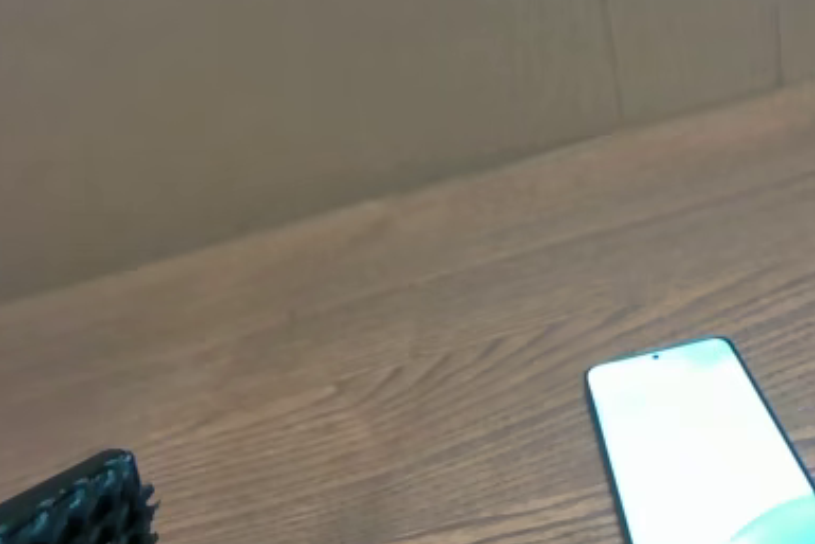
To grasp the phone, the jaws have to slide right.
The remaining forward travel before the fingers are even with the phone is 4.6 in.
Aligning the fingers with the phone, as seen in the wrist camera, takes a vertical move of 5.3 in down.
